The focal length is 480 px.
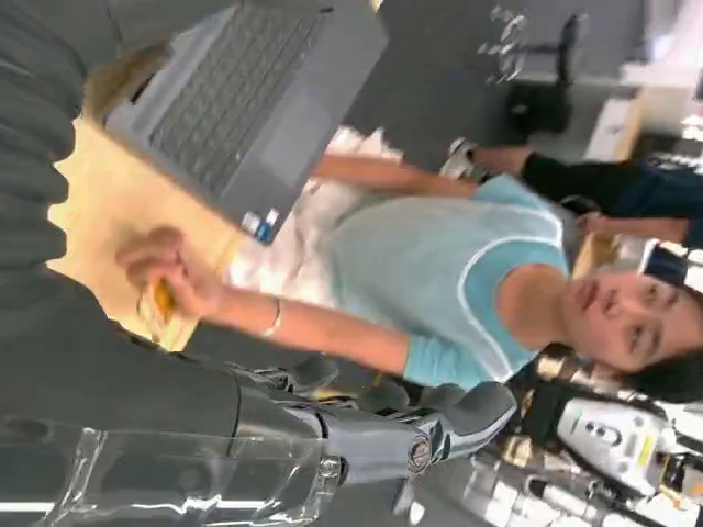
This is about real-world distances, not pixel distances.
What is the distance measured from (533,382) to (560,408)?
0.140 metres

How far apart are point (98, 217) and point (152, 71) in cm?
14.2

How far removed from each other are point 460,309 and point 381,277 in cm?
15.6

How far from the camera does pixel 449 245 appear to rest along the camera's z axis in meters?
0.791

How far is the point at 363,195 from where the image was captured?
93.8 centimetres

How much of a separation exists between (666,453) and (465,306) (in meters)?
1.374

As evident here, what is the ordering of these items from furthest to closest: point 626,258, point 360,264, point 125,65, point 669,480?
point 626,258, point 669,480, point 360,264, point 125,65

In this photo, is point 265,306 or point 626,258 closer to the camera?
point 265,306

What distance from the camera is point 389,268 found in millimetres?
836

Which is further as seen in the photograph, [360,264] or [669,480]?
[669,480]

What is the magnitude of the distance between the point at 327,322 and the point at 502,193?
40.6cm

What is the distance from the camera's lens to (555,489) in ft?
5.559

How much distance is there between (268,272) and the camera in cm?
85.2

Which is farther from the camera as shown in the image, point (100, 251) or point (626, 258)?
point (626, 258)

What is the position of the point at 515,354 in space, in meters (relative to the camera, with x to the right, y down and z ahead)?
(0.265, 0.146, 0.746)

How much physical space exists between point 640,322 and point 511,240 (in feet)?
0.772

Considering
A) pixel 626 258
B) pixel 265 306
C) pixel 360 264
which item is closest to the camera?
pixel 265 306

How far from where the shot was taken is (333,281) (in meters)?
0.924

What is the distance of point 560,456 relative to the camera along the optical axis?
5.754 feet

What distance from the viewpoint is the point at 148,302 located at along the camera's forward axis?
0.494 metres

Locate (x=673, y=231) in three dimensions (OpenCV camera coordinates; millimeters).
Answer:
(1246, -126, 1731)

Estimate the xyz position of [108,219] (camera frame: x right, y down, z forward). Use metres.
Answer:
(-0.227, -0.042, 0.463)

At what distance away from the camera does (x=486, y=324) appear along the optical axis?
2.460 feet
